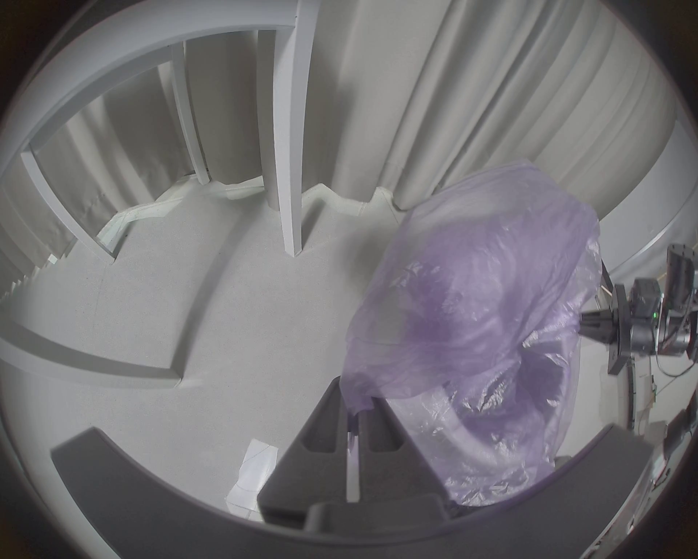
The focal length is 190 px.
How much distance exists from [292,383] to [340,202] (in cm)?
43.7

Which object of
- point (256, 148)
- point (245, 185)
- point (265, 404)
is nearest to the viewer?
point (265, 404)

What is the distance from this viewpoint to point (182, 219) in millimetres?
368

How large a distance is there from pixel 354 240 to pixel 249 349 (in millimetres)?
315

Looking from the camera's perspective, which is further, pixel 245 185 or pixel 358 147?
pixel 245 185

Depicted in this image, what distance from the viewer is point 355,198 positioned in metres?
0.457

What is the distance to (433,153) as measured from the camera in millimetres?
337

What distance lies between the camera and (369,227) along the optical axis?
46.5cm

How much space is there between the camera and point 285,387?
27.3cm

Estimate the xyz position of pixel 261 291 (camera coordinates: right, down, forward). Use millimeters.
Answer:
(-163, 22, 337)

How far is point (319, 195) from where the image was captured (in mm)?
484

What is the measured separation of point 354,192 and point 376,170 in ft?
0.263

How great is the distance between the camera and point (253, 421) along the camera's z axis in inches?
9.31

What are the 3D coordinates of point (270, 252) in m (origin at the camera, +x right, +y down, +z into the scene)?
(-0.163, -0.059, 0.378)

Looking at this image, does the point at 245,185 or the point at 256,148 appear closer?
the point at 256,148

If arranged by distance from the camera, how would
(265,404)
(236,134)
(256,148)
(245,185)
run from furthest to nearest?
(245,185), (256,148), (236,134), (265,404)

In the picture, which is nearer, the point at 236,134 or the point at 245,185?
the point at 236,134

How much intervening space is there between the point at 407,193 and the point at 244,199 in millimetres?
420

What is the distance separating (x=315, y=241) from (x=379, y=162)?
0.226 meters

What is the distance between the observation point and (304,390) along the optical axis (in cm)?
27.7

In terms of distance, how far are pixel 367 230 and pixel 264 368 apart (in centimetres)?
37.2

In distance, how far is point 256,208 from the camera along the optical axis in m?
0.423

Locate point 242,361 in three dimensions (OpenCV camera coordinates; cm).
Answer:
(-17.7, 13.6, 27.6)
